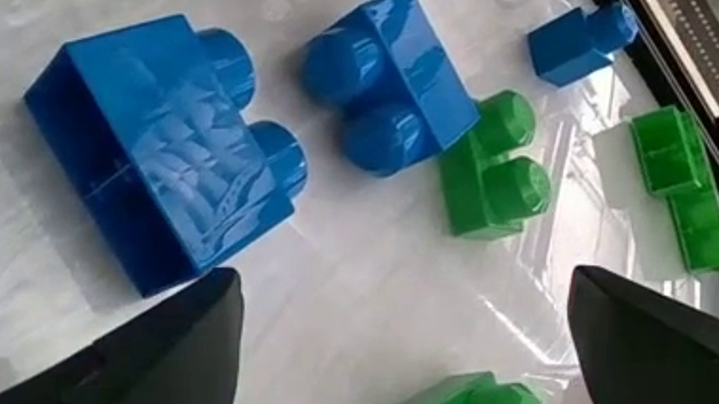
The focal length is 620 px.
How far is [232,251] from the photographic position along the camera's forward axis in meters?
0.159

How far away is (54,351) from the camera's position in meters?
0.152

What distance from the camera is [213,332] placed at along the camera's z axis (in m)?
0.089

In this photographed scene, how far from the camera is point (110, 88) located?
14.8 centimetres

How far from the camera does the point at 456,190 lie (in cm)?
28.1

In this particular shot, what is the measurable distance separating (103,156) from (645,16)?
527mm

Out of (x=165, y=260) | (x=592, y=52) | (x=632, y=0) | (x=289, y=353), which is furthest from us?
(x=632, y=0)

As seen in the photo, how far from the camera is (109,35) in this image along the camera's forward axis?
0.151 m

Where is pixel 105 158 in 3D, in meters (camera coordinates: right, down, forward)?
(-0.064, -0.011, 0.154)

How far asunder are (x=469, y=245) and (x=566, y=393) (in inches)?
3.77

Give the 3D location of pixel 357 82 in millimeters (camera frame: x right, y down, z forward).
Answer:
(-1, -44, 229)

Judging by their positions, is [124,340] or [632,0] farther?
[632,0]

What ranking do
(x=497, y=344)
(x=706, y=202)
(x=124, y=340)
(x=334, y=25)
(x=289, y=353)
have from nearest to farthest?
(x=124, y=340), (x=289, y=353), (x=334, y=25), (x=497, y=344), (x=706, y=202)

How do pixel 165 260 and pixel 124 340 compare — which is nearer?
pixel 124 340

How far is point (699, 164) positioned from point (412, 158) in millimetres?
333

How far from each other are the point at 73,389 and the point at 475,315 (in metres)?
0.233

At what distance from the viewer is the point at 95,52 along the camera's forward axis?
147mm

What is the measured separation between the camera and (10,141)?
158mm

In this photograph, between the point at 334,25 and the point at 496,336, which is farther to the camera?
the point at 496,336

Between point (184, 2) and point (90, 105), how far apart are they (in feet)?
0.262

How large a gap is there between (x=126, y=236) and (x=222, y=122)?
1.58 inches

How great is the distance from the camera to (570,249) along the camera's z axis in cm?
36.0

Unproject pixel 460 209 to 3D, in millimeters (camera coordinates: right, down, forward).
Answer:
(45, 3, 279)
